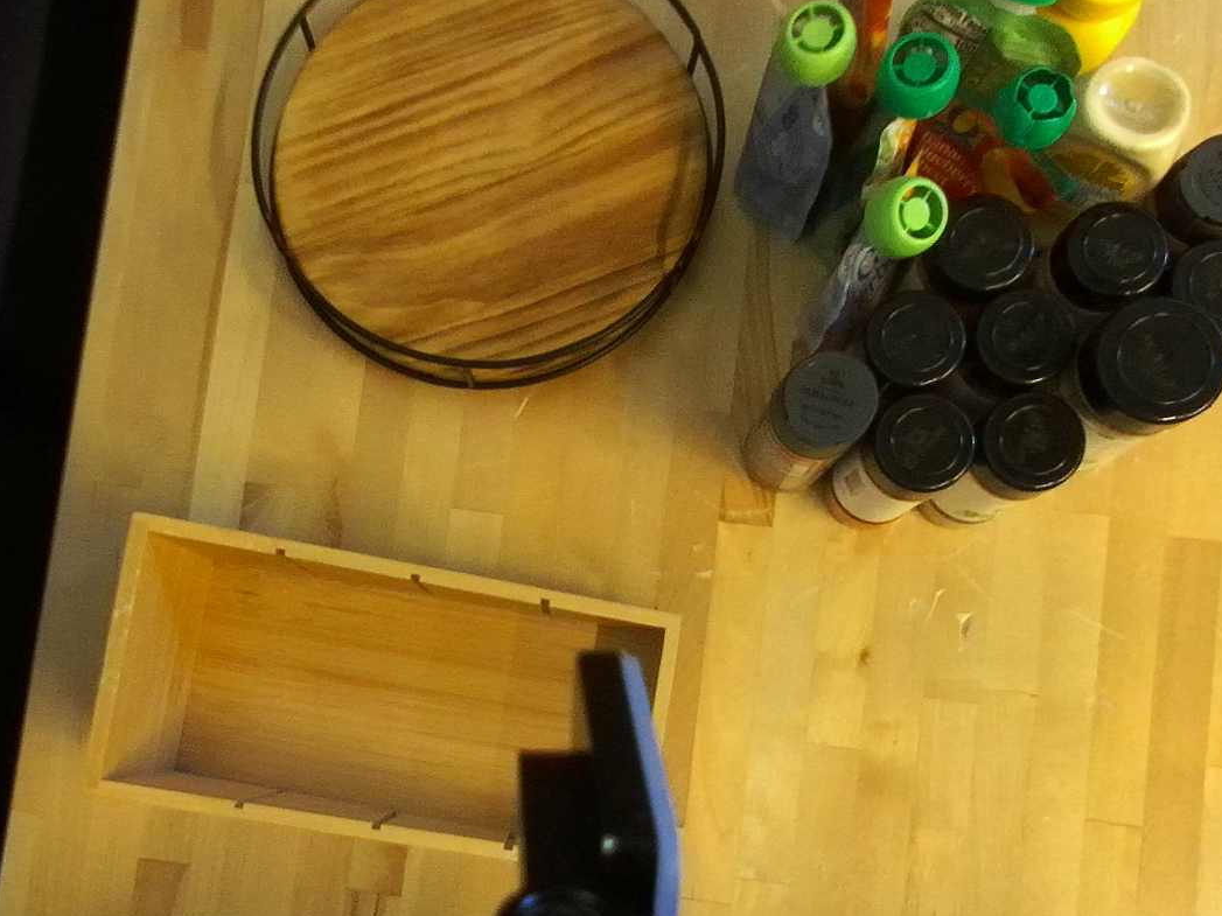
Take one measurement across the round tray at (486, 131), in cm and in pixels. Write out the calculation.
True span ≈ 25.0 cm
Edge pixels: (251, 172), (720, 172)
Apparent span = 720 - 251 = 469 px
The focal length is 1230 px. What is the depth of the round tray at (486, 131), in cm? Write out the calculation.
Depth = focal length * true span / apparent span = 1230 * 25.0 / 469 = 65.6 cm
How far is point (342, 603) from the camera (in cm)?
64.1
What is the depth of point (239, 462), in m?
0.66
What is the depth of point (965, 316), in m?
0.55
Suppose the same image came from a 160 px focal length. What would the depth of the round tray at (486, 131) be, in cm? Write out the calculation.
Depth = focal length * true span / apparent span = 160 * 25.0 / 469 = 8.5 cm
